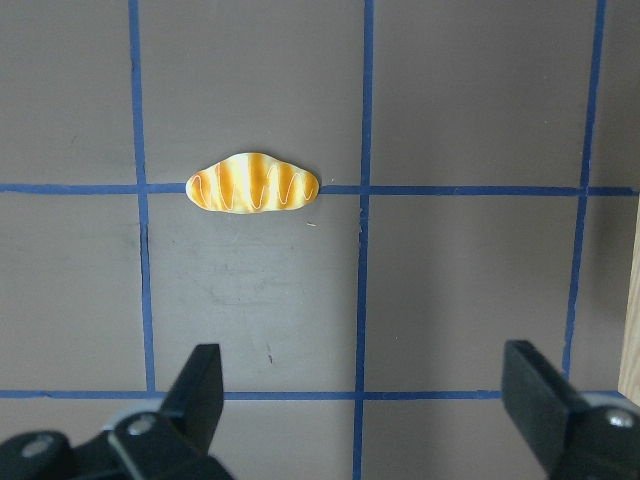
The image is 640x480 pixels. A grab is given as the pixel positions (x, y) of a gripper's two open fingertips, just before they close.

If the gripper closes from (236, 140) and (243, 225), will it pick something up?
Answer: Yes

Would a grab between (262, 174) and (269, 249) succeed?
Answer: No

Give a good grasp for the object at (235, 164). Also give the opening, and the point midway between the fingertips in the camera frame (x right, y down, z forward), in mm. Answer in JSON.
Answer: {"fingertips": [[252, 143], [257, 220]], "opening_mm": 81, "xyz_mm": [-77, -59, 492]}

